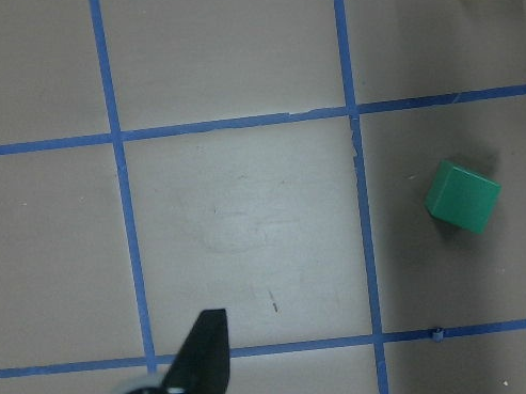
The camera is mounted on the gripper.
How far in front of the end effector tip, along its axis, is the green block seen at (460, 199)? It's 29.3 cm.
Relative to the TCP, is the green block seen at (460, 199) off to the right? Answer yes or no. yes
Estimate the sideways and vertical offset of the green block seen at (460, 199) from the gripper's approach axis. It's 9.8 cm right and 3.0 cm down in the gripper's frame.
